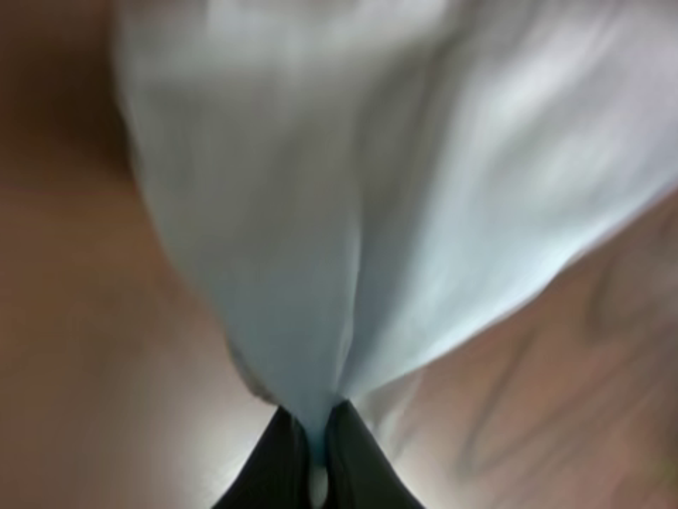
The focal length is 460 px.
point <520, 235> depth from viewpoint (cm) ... 34.2
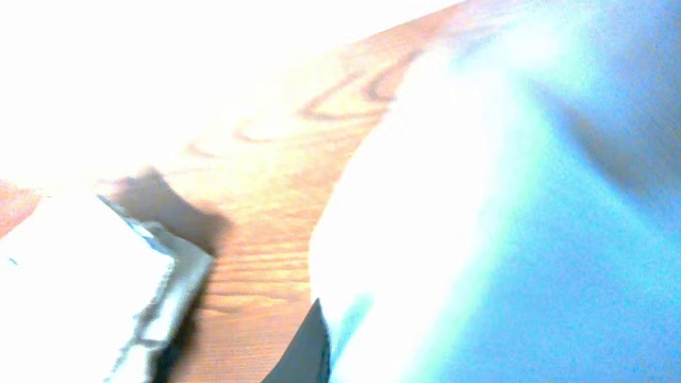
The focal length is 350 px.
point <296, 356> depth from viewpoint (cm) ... 6.1
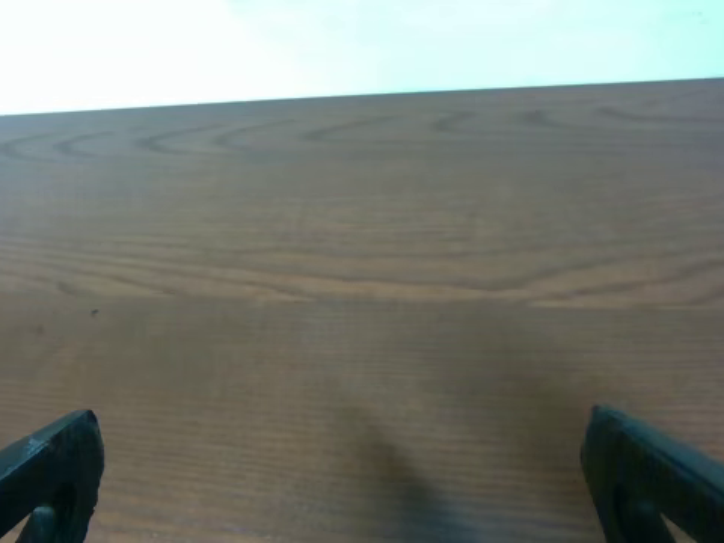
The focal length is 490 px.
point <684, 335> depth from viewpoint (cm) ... 28.9
